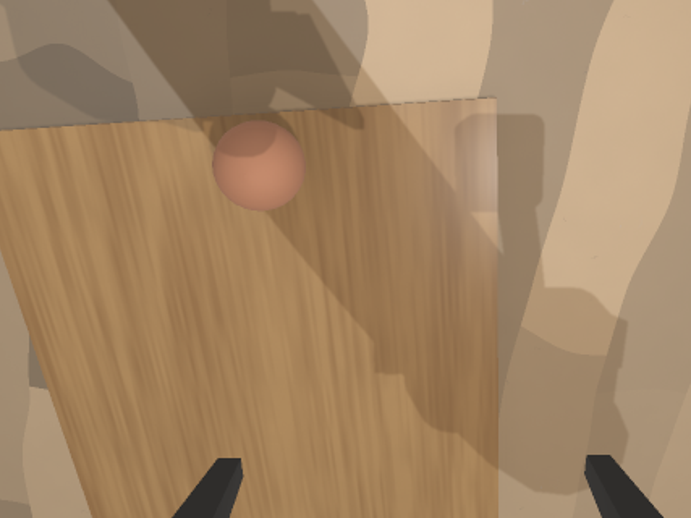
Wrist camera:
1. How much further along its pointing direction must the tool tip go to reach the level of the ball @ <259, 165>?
12.5 centimetres
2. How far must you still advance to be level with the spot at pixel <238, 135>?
13.1 centimetres
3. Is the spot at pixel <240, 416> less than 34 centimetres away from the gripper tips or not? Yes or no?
Yes
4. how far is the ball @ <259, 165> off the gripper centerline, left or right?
6.0 centimetres left
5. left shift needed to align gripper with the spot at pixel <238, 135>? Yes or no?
Yes
